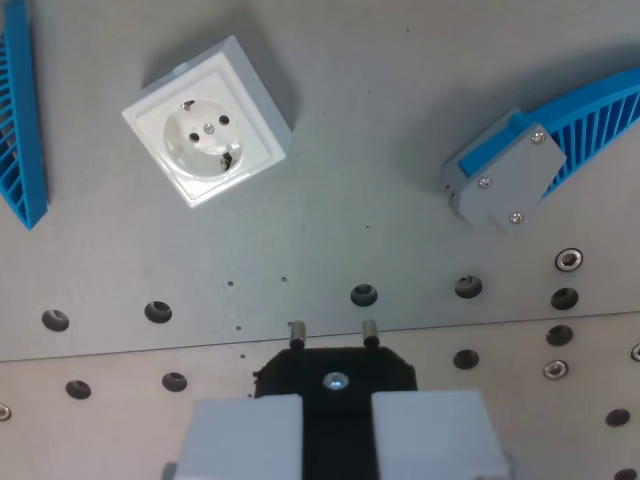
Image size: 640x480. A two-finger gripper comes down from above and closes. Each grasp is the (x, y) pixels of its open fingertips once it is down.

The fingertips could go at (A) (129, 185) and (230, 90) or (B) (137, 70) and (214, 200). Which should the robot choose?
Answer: B

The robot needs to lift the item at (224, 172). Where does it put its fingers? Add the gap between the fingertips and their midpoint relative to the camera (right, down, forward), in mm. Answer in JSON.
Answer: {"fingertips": [[150, 160], [283, 83]], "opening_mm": 87, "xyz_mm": [-59, -67, 332]}

